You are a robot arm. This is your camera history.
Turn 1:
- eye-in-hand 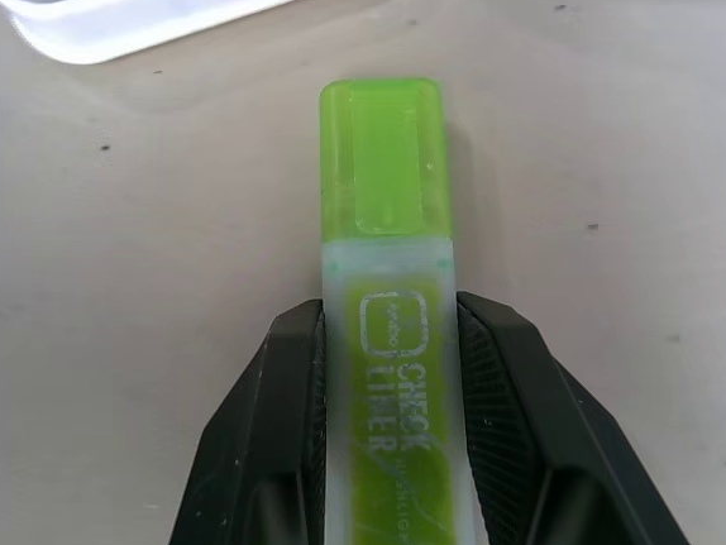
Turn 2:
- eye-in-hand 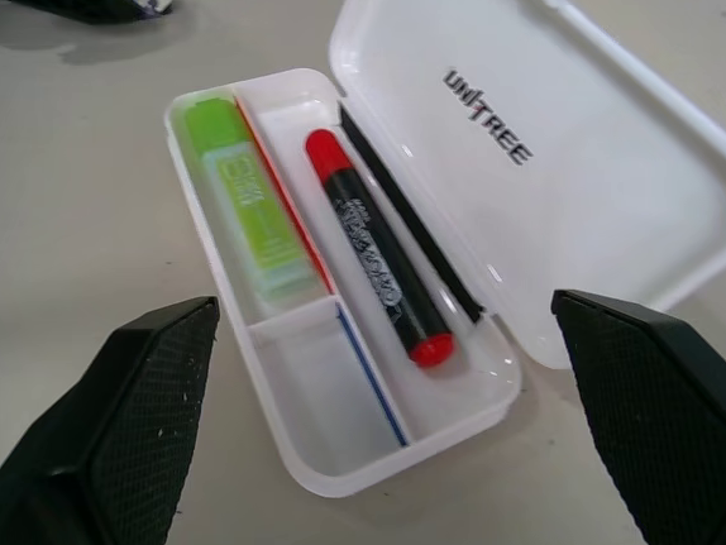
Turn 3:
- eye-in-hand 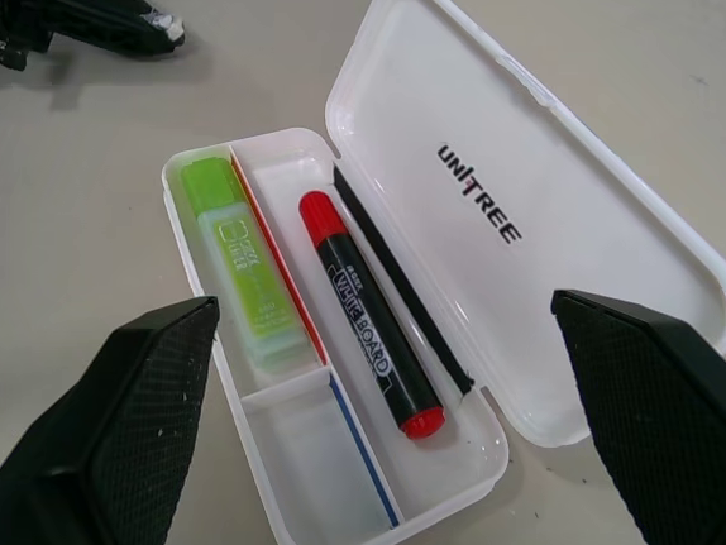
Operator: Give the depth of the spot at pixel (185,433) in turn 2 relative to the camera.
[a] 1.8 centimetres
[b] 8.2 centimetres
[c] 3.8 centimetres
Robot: [b] 8.2 centimetres
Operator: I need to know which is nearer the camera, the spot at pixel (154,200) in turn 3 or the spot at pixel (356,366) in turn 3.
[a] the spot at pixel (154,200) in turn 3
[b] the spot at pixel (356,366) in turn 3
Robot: [b] the spot at pixel (356,366) in turn 3
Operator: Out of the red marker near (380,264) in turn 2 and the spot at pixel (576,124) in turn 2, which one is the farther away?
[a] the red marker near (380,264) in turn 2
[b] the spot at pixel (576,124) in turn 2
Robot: [a] the red marker near (380,264) in turn 2
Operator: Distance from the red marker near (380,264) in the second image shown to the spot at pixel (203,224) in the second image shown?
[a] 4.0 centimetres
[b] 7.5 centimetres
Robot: [b] 7.5 centimetres
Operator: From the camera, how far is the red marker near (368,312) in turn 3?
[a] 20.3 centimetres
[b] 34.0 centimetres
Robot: [a] 20.3 centimetres
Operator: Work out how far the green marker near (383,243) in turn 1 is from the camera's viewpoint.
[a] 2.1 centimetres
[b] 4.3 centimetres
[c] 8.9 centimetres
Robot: [c] 8.9 centimetres
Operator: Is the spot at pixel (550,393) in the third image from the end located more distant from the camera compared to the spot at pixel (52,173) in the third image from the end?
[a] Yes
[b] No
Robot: [b] No
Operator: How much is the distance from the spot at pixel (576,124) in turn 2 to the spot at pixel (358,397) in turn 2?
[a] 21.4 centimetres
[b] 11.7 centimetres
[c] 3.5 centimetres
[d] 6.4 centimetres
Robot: [b] 11.7 centimetres
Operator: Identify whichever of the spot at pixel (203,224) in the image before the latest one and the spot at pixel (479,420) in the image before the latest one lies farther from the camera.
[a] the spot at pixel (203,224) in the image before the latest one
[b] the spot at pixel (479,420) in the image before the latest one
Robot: [a] the spot at pixel (203,224) in the image before the latest one
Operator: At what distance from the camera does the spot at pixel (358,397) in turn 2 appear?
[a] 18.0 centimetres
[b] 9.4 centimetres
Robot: [a] 18.0 centimetres
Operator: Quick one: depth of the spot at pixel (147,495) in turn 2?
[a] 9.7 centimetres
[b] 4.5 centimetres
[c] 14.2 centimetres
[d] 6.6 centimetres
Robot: [d] 6.6 centimetres
